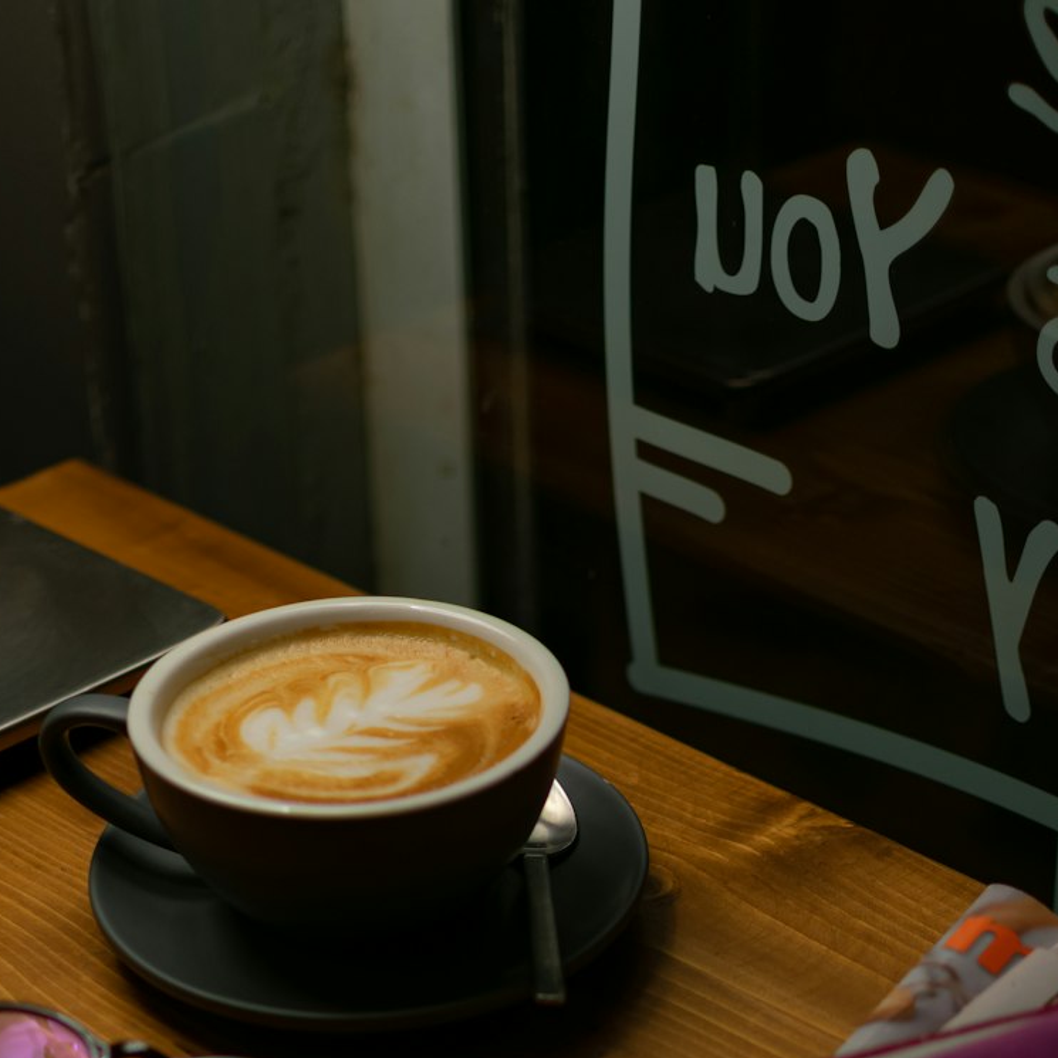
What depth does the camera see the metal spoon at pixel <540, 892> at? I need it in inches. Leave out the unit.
30.8
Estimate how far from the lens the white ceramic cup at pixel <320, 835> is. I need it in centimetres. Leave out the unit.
73.1
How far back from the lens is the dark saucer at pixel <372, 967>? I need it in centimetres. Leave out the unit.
77.3
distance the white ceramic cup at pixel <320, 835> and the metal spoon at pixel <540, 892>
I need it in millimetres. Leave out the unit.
78
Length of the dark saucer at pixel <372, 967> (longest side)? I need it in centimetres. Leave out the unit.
13.8
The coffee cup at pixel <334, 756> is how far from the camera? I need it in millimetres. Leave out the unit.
770
